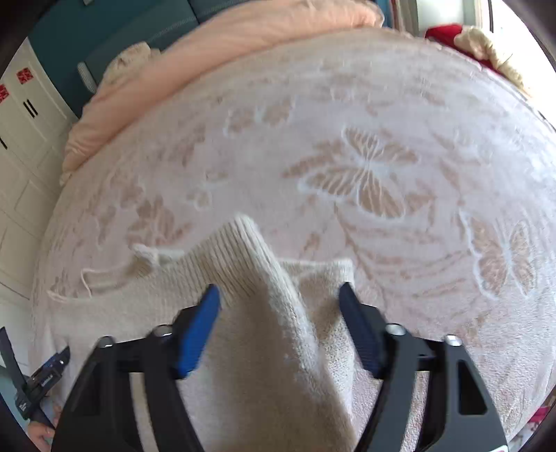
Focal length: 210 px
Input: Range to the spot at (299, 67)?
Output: Estimated at 407 millimeters.
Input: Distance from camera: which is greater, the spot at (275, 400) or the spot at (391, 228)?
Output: The spot at (391, 228) is more distant.
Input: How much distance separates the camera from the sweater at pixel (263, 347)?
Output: About 124 millimeters.
